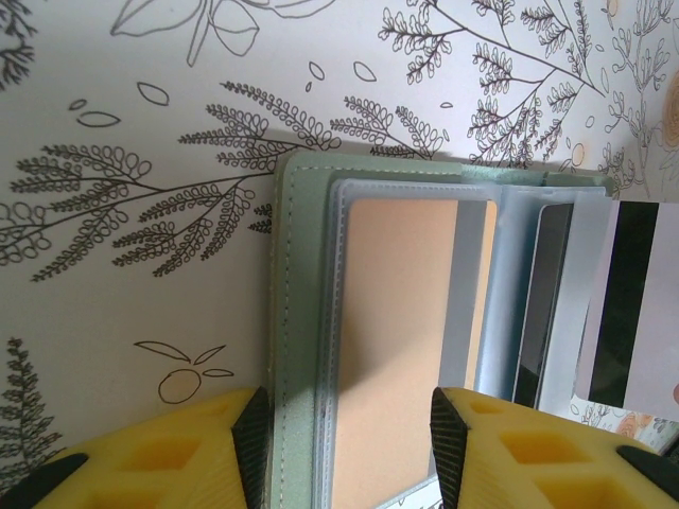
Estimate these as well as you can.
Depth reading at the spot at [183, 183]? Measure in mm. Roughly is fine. approx. 79 millimeters
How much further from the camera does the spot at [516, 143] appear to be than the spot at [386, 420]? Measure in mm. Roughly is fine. approx. 25 millimeters
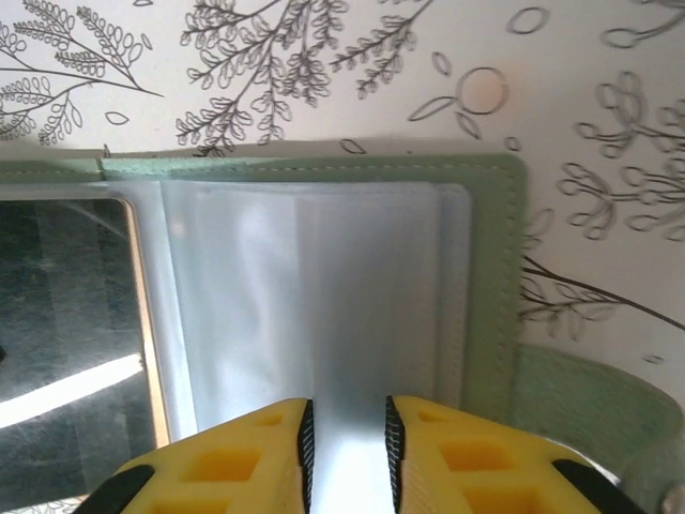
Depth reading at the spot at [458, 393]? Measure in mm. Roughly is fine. approx. 97 millimeters
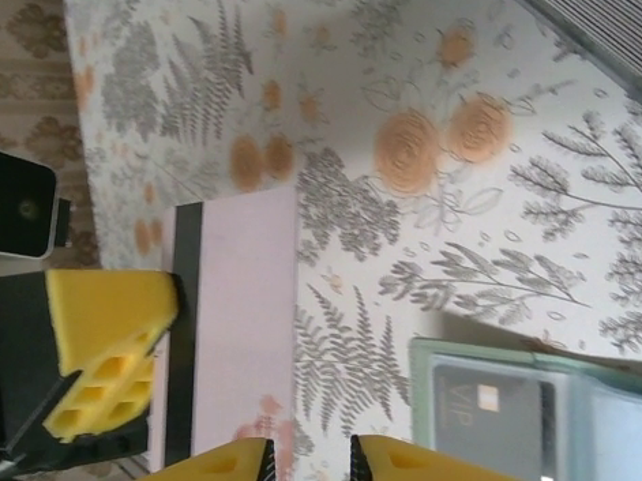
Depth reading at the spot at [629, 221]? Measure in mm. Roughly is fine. approx. 193 millimeters
